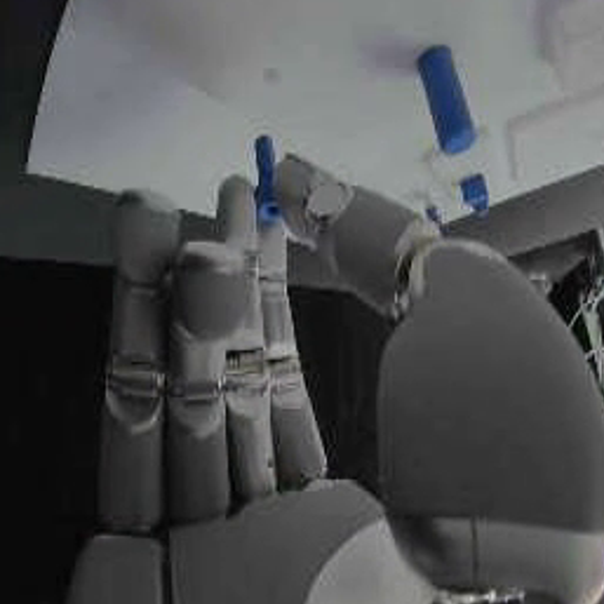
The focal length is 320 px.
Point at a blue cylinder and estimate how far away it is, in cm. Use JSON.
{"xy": [445, 97], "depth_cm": 12.3}
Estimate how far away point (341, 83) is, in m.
0.14
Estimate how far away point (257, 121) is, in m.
0.16
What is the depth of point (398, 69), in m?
0.14
